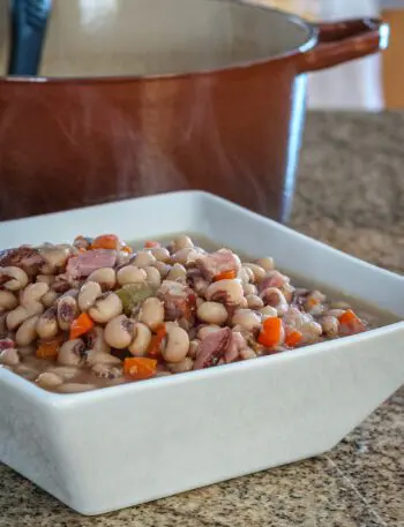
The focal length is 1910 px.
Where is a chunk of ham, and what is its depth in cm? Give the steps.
Position in the image: (218, 348)
Edges: (194, 362), (241, 336)
Apparent size = √((241 − 194)² + (362 − 336)²) = 54 px
True size ≈ 1.9 cm
Depth = focal length × true size ÷ apparent size = 1910 × 1.9 ÷ 54 = 67.2 cm
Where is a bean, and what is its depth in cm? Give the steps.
Position in the image: (75, 388)
Edges: (57, 389), (96, 386)
Apparent size = √((96 − 57)² + (389 − 386)²) = 39 px
True size ≈ 1.4 cm
Depth = focal length × true size ÷ apparent size = 1910 × 1.4 ÷ 39 = 68.6 cm
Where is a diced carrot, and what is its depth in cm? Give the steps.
Position in the image: (140, 367)
Edges: (124, 367), (156, 368)
Apparent size = √((156 − 124)² + (368 − 367)²) = 32 px
True size ≈ 1.1 cm
Depth = focal length × true size ÷ apparent size = 1910 × 1.1 ÷ 32 = 65.7 cm
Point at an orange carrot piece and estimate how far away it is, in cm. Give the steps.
Position in the image: (270, 332)
Edges: (266, 346), (276, 317)
Apparent size = √((276 − 266)² + (346 − 317)²) = 31 px
True size ≈ 1.1 cm
Depth = focal length × true size ÷ apparent size = 1910 × 1.1 ÷ 31 = 67.8 cm
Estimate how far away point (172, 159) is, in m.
0.855
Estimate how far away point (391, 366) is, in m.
0.693
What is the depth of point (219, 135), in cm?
86.3
